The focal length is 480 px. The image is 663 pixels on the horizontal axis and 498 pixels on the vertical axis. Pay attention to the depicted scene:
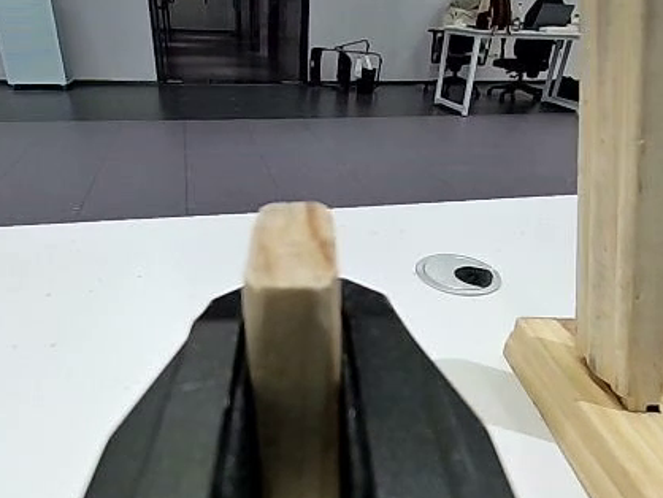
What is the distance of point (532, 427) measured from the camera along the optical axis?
206 millimetres

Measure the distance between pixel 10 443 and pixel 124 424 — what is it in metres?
0.177

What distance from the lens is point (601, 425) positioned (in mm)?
181

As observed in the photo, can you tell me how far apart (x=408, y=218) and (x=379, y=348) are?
37.0 centimetres

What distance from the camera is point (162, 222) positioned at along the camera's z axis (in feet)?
1.292

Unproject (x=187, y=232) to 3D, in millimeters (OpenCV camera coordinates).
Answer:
(-113, -13, 380)

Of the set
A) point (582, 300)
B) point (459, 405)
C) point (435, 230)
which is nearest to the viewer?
point (459, 405)

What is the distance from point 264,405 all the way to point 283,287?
18 mm

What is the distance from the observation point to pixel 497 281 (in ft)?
1.084

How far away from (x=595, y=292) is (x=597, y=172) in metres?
0.050

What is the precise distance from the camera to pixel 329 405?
6.7cm

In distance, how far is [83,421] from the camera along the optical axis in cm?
20.2

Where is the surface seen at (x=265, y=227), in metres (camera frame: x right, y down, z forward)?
(-0.011, -0.003, 0.079)

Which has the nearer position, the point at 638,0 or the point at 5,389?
the point at 638,0

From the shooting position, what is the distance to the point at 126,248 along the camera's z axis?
347 millimetres

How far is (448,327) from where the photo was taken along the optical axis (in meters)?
0.280

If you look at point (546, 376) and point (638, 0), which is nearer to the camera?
point (638, 0)

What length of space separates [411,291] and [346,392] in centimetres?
25.6

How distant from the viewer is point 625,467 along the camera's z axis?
165 millimetres

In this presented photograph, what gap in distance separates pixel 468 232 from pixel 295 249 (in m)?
0.356

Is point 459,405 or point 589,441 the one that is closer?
point 459,405

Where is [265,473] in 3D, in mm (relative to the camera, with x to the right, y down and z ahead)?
(-10, 33, 69)

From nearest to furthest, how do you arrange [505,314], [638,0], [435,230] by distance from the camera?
1. [638,0]
2. [505,314]
3. [435,230]
